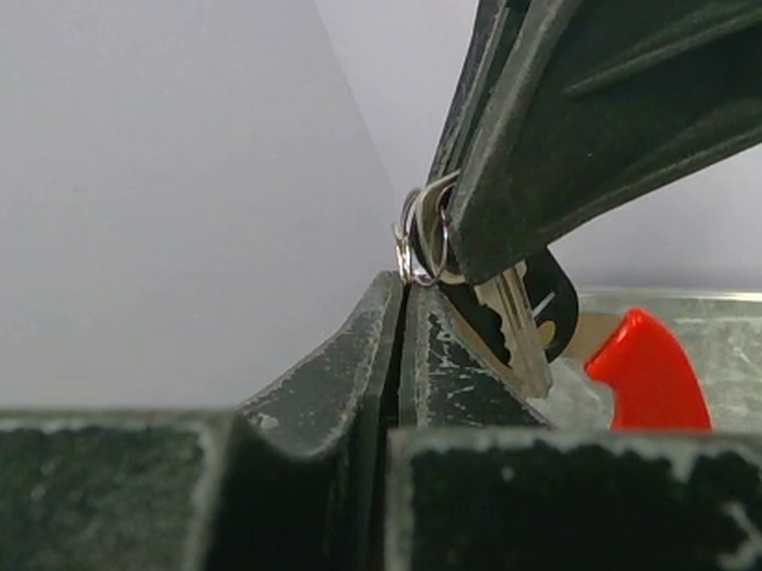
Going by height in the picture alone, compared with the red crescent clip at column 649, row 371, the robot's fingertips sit higher.
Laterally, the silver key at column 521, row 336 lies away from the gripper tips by 1.5 cm to the right.
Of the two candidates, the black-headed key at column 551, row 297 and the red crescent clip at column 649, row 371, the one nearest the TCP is the black-headed key.
